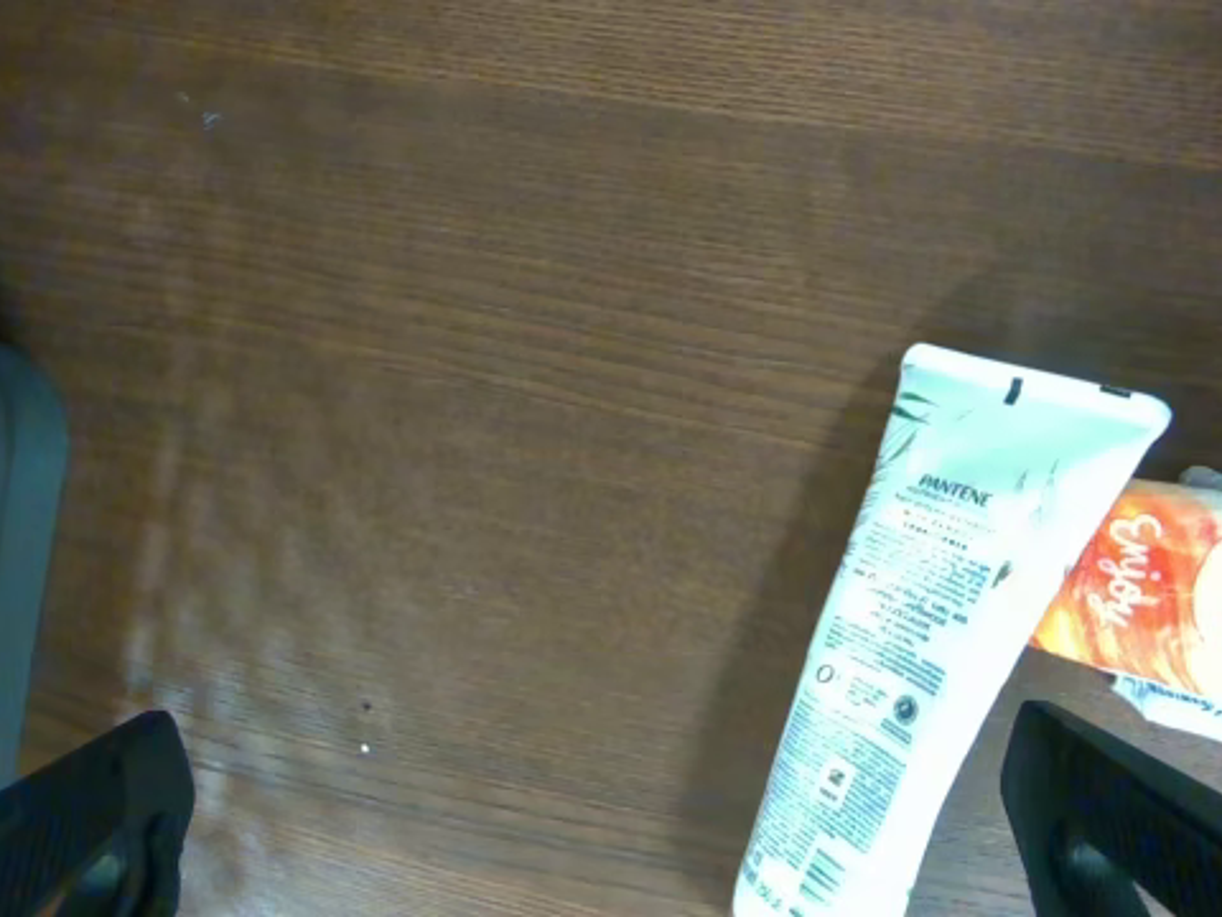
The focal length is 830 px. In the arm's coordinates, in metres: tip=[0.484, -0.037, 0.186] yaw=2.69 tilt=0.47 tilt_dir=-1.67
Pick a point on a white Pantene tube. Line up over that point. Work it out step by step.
White Pantene tube: at (1017, 444)
Where the gripper would land: (695, 548)
Gap right in the image ≈ 0.092 m
Gap up in the image ≈ 0.037 m
Image right, in the arm's axes = (cos(yaw), sin(yaw)) = (cos(2.69), sin(2.69)) = (-0.900, 0.436)
Image up, in the arm's axes = (-sin(yaw), cos(yaw)) = (-0.436, -0.900)
Move = gap right × image right + gap up × image up = 0.092 × (-0.900, 0.436) + 0.037 × (-0.436, -0.900) = (-0.099, 0.007) m
New position = tip + move = (0.484, -0.037) + (-0.099, 0.007) = (0.385, -0.030) m
Distance to move = √((-0.099)² + 0.007²) = 0.099 m
Lined up before the move (within 0.02 m)? 0.099 ≥ 0.02, so no
